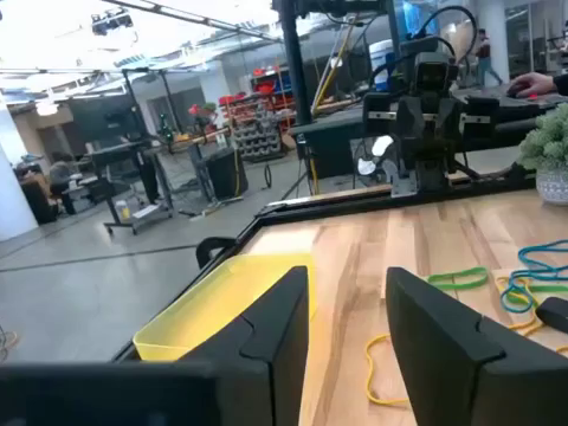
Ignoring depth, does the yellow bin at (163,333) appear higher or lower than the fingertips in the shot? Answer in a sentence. The yellow bin at (163,333) is lower in the shot.
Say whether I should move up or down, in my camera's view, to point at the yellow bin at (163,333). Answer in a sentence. From the wrist cam's viewpoint, getting the tool on the yellow bin at (163,333) means going down.
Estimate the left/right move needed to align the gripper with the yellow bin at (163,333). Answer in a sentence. Lining my fingers up with the yellow bin at (163,333) takes a sideways move of 0.144 m left.
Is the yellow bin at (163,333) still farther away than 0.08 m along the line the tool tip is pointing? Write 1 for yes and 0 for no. 1
